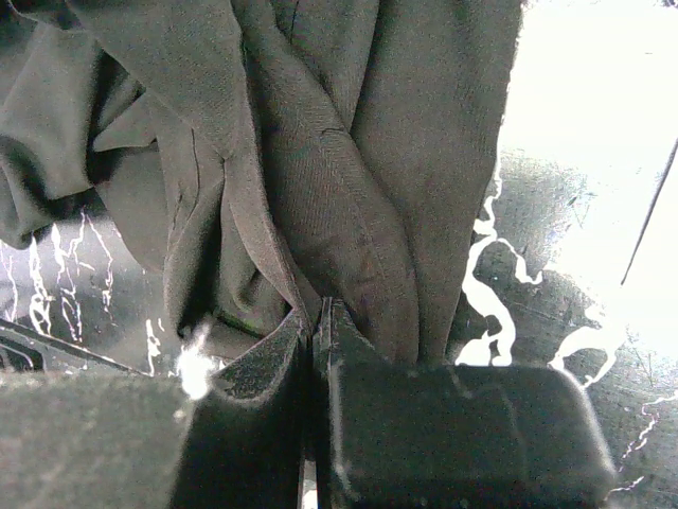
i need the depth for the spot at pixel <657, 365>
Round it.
The camera is separated from the spot at pixel <657, 365> by 6 inches.
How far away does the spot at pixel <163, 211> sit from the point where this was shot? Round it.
The spot at pixel <163, 211> has a depth from the camera of 9 inches.
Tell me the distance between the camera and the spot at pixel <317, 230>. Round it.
From the viewpoint of this photo, the spot at pixel <317, 230> is 7 inches away.
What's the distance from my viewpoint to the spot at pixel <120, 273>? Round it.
The distance between the lens and the spot at pixel <120, 273> is 11 inches.
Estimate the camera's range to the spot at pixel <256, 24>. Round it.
The image puts the spot at pixel <256, 24> at a depth of 7 inches.
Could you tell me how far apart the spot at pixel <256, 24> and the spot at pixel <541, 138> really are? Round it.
The 3D distance between the spot at pixel <256, 24> and the spot at pixel <541, 138> comes to 5 inches.
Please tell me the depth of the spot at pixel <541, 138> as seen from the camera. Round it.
From where the picture was taken, the spot at pixel <541, 138> is about 6 inches away.
